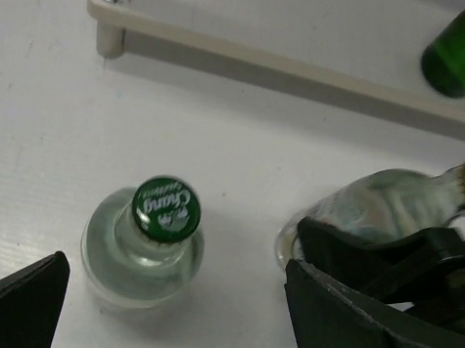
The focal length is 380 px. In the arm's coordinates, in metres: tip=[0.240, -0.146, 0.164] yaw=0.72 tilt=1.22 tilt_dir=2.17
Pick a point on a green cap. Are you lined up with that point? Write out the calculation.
Green cap: pixel (164, 203)
Where the gripper would land, going straight down: (159, 277)
Gap right in the image: about -0.008 m
Gap up in the image: about 0.021 m
Image right, in the arm's axes = (cos(yaw), sin(yaw)) = (cos(0.72), sin(0.72)) = (0.752, 0.659)
Image up, in the arm's axes = (-sin(yaw), cos(yaw)) = (-0.659, 0.752)
Move = gap right * image right + gap up * image up = -0.008 * (0.752, 0.659) + 0.021 * (-0.659, 0.752) = (-0.020, 0.011) m
New position = tip + move = (0.240, -0.146) + (-0.020, 0.011) = (0.220, -0.135) m
Distance to move = sqrt((-0.020)^2 + 0.011^2) = 0.023 m
Lined up (within 0.02 m)? 0.023 >= 0.02, so no
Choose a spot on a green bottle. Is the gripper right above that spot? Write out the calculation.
Green bottle: pixel (462, 62)
Where the gripper would land, going straight down: (159, 277)
Gap right in the image: about 0.262 m
Gap up in the image: about 0.204 m
Image right, in the arm's axes = (cos(yaw), sin(yaw)) = (cos(0.72), sin(0.72)) = (0.752, 0.659)
Image up, in the arm's axes = (-sin(yaw), cos(yaw)) = (-0.659, 0.752)
Move = gap right * image right + gap up * image up = 0.262 * (0.752, 0.659) + 0.204 * (-0.659, 0.752) = (0.063, 0.326) m
New position = tip + move = (0.240, -0.146) + (0.063, 0.326) = (0.303, 0.180) m
Distance to move = sqrt(0.063^2 + 0.326^2) = 0.332 m
Lined up (within 0.02 m)? 0.332 >= 0.02, so no
